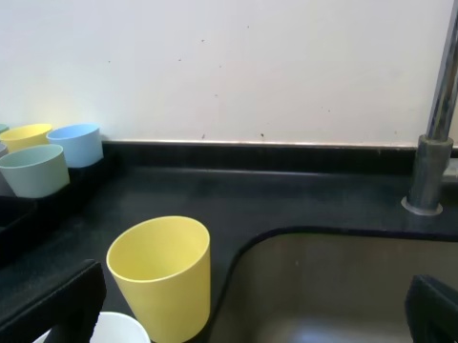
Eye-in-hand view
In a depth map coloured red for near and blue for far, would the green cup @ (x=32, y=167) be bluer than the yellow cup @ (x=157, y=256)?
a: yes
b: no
a
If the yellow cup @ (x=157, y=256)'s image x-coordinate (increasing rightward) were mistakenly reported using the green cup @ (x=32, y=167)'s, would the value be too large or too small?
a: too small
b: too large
a
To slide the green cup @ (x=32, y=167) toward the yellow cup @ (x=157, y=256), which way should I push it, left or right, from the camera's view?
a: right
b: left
a
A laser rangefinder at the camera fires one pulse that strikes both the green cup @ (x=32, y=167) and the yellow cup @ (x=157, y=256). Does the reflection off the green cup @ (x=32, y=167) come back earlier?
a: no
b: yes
a
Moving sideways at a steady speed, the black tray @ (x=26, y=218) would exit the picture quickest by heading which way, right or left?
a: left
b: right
a
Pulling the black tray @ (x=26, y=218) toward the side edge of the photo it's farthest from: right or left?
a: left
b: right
b
